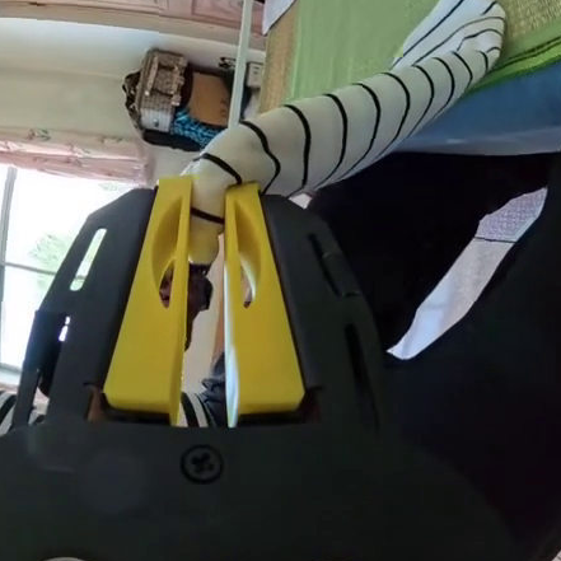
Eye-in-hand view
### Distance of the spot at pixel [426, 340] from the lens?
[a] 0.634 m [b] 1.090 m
b

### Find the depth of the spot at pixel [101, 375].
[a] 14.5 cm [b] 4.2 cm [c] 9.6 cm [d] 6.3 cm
d

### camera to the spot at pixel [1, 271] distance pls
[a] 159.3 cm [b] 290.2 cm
b

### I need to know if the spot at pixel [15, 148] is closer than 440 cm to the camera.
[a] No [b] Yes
b

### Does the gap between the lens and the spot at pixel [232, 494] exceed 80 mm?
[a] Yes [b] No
b

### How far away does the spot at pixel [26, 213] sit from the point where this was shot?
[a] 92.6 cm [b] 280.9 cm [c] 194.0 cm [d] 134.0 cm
b

